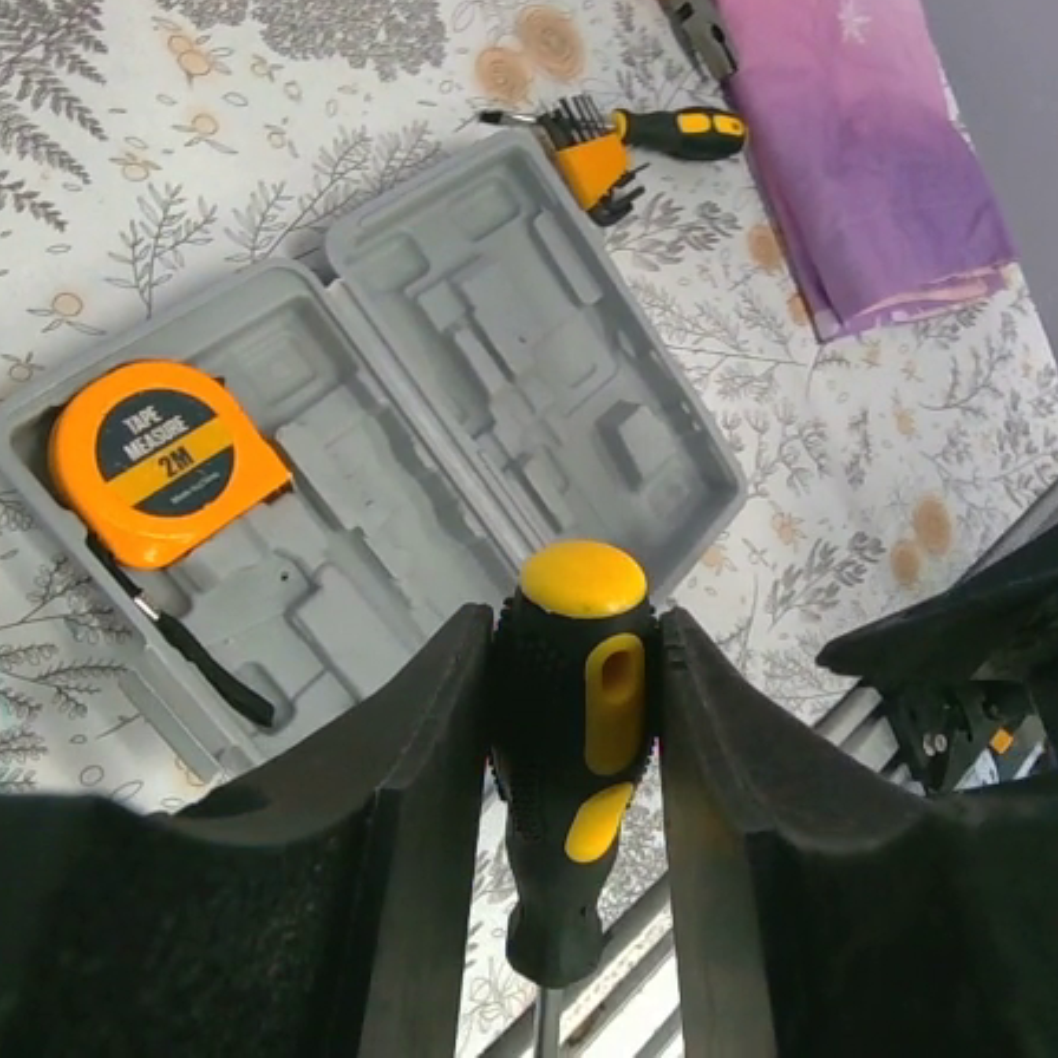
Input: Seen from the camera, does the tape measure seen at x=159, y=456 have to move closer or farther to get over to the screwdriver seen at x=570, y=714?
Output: closer
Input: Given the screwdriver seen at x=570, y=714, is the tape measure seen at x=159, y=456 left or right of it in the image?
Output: left
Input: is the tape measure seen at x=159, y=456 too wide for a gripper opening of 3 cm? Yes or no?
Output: Yes.
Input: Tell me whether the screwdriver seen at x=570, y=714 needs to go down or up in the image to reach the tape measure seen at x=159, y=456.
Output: up
